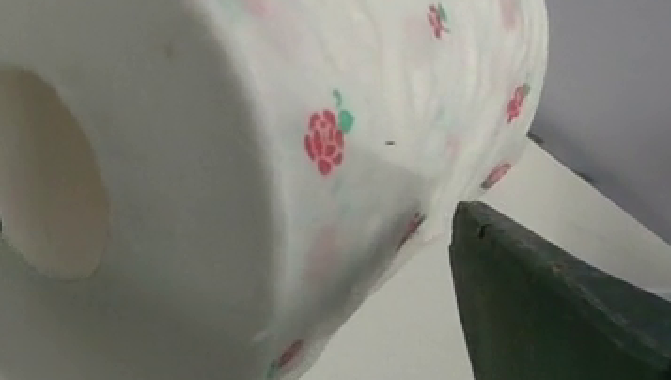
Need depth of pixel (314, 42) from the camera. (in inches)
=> 4.5 in
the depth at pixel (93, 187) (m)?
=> 0.128 m
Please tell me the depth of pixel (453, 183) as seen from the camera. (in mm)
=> 160 mm
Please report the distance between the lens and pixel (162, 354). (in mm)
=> 123 mm
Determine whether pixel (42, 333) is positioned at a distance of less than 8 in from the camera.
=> Yes
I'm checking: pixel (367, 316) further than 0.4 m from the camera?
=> No
